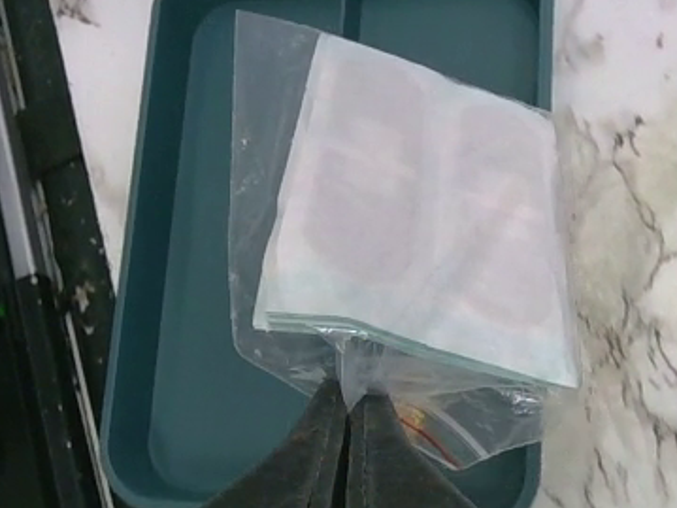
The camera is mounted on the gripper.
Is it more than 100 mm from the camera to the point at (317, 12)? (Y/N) Y
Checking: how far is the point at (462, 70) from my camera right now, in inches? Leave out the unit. 11.7
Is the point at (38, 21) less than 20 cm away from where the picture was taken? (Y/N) N
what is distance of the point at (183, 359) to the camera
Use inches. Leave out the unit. 11.8
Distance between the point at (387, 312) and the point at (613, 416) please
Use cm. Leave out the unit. 14.8
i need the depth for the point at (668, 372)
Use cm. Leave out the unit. 25.3
